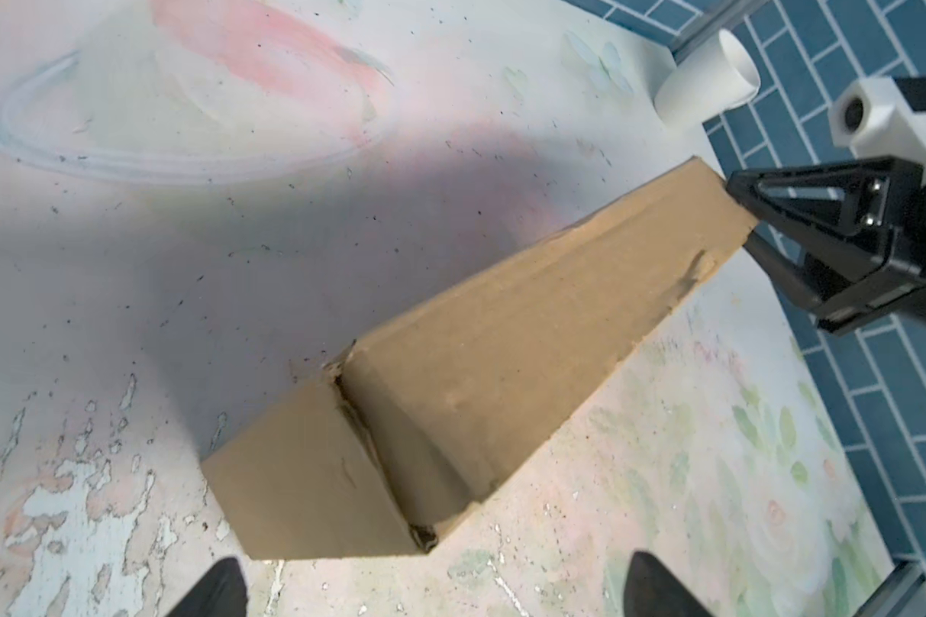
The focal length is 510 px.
### how far to the cardboard seen at x=361, y=469 from the fingertips
(Unit: centimeters) Leave out the unit.
4.4

